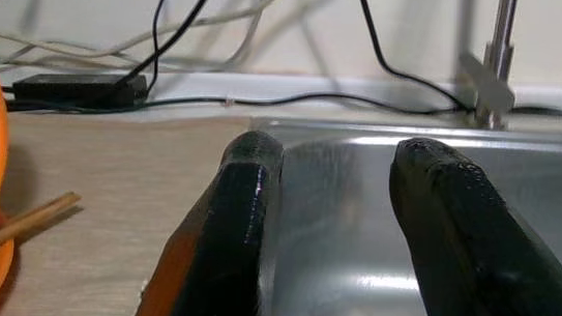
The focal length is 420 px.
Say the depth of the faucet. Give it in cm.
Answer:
41.0 cm
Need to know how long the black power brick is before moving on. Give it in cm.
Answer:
14.6 cm
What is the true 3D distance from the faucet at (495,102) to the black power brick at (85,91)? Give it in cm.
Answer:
43.9 cm
